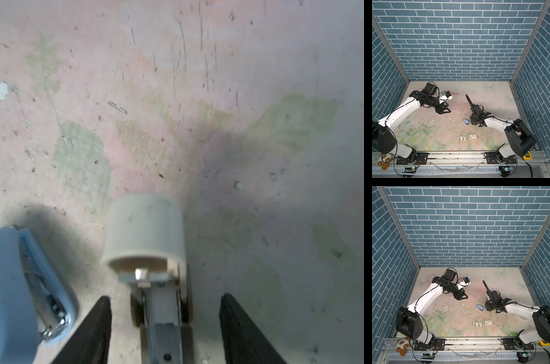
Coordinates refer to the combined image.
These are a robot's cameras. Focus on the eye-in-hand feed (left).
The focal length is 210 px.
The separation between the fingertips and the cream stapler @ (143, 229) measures 6.1 centimetres.
